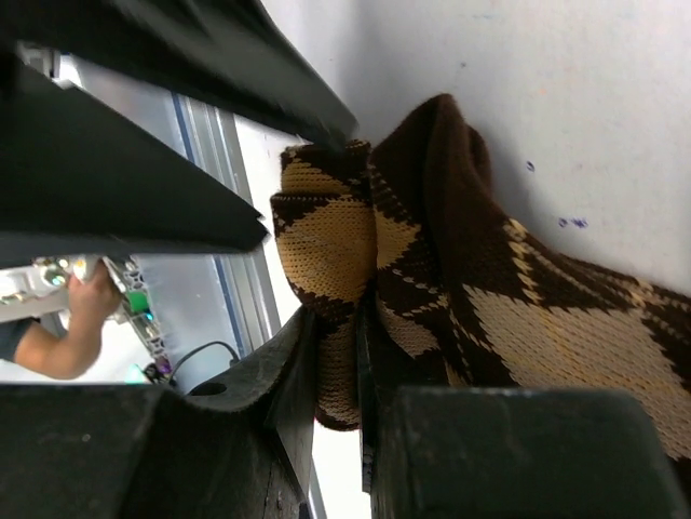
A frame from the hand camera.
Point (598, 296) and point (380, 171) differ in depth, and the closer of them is point (598, 296).
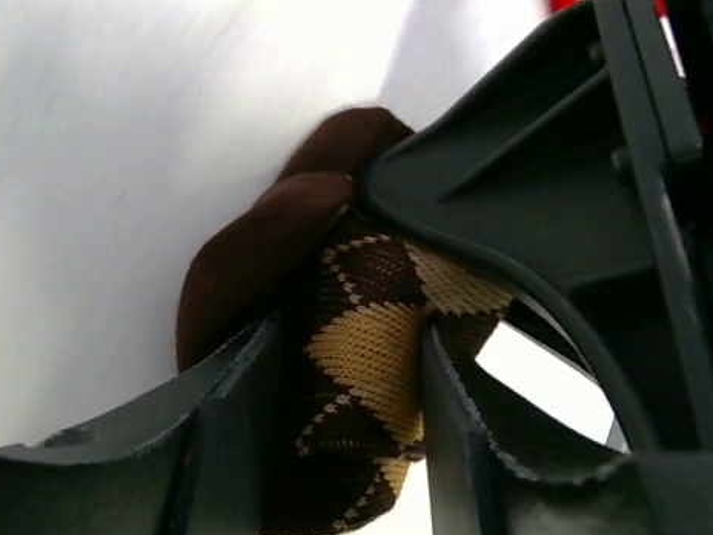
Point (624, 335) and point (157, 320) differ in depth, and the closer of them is point (624, 335).
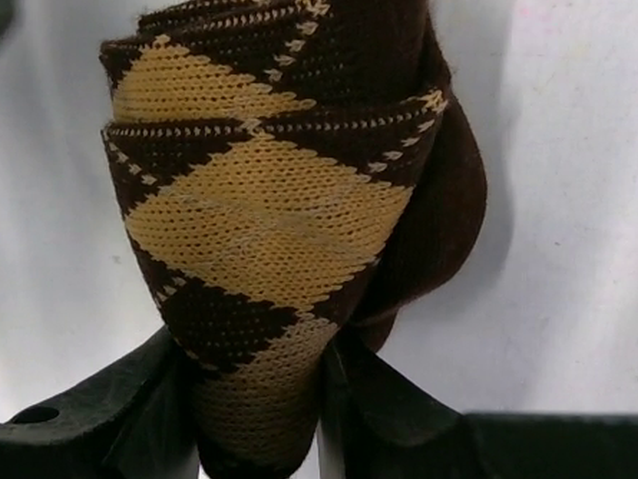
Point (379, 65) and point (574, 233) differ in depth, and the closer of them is point (379, 65).
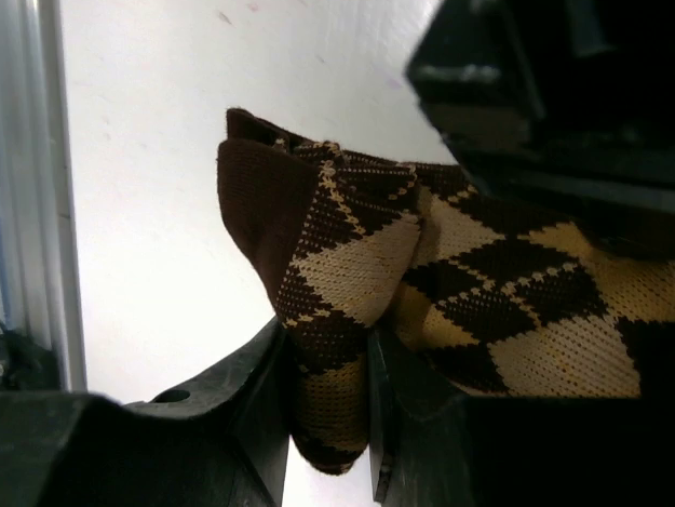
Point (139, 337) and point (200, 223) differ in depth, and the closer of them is point (200, 223).
